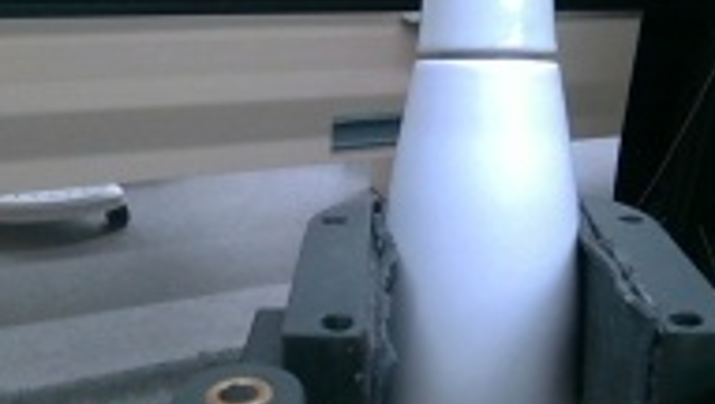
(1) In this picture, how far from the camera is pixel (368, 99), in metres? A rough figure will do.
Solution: 1.47
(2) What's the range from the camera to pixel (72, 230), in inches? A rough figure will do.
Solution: 71
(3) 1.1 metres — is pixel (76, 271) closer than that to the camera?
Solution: No
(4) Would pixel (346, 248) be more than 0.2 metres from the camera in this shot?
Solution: No
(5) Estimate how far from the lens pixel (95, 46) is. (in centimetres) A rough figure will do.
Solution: 125
